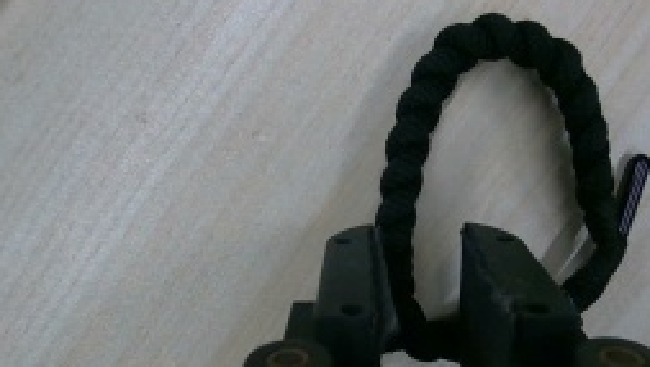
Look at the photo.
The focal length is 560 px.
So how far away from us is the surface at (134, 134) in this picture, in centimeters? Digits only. 11.8
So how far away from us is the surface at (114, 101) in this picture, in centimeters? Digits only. 11.8
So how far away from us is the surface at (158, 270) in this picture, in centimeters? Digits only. 11.9
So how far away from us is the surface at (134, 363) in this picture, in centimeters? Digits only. 11.9
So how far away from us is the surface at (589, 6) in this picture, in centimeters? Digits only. 11.7
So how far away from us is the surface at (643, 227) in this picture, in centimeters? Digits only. 11.8
